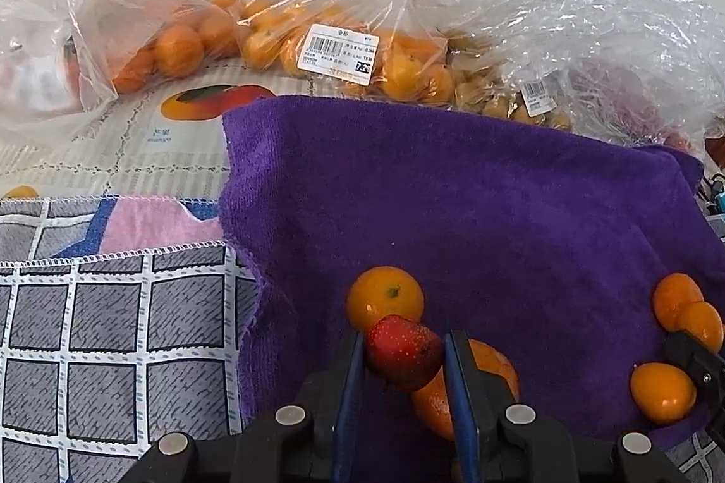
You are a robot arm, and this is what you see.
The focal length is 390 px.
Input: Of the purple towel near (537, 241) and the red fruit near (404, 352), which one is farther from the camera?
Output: purple towel
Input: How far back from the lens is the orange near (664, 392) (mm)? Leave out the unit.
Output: 153
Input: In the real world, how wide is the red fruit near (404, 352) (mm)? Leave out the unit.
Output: 23
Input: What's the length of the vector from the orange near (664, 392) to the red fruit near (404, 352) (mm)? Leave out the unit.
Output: 146
